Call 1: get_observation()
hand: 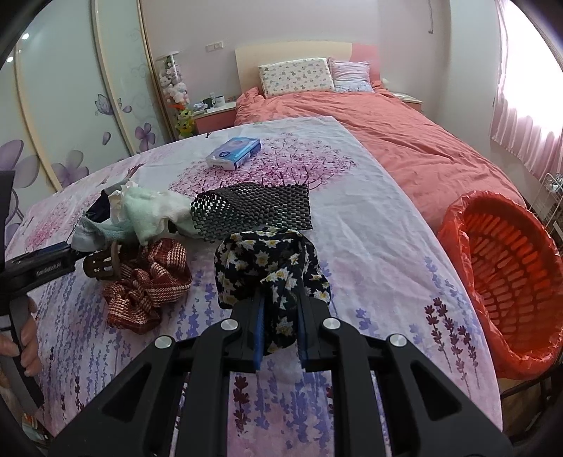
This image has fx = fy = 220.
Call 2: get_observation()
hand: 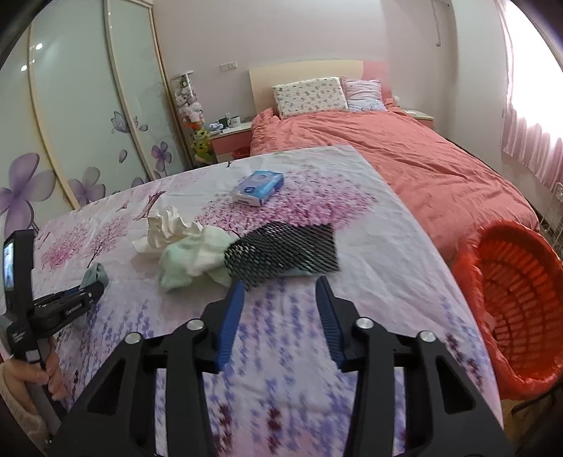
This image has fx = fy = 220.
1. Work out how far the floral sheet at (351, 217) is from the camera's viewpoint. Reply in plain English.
Its depth is about 25.4 cm.
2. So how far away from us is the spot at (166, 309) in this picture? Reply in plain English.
About 18.8 cm from the camera.
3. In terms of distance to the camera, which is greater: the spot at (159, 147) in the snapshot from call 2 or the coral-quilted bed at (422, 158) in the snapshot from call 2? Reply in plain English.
The spot at (159, 147) in the snapshot from call 2 is the more distant one.
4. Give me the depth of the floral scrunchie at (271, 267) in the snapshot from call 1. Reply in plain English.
Close to 10.9 cm.
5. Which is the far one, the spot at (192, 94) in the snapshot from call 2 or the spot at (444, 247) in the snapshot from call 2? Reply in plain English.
It would be the spot at (192, 94) in the snapshot from call 2.
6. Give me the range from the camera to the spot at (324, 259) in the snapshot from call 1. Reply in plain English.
I'd estimate 16.8 cm.
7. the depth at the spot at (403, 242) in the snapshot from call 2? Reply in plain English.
20.8 cm.
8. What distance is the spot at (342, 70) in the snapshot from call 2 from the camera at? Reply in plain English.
It's roughly 167.2 cm from the lens.
